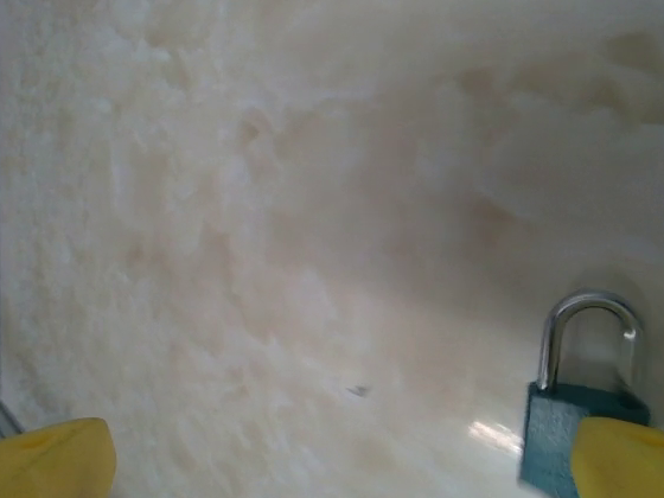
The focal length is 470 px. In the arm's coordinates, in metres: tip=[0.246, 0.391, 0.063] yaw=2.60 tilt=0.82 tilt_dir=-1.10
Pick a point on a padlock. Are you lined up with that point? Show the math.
Padlock: pixel (564, 432)
Where the gripper would land, going straight down: (466, 383)
Error right in the image ≈ 0.030 m
Error up in the image ≈ -0.004 m
Image right, in the arm's axes = (cos(yaw), sin(yaw)) = (cos(2.60), sin(2.60)) = (-0.857, 0.516)
Image up, in the arm's axes = (-sin(yaw), cos(yaw)) = (-0.516, -0.857)
Move = error right * image right + error up * image up = 0.030 * (-0.857, 0.516) + (-0.004) * (-0.516, -0.857) = (-0.024, 0.019) m
Target = tip + move = (0.246, 0.391) + (-0.024, 0.019) = (0.222, 0.410) m
Distance to move = sqrt((-0.024)^2 + 0.019^2) = 0.031 m
Lined up (within 0.02 m)? 0.031 >= 0.02, so no
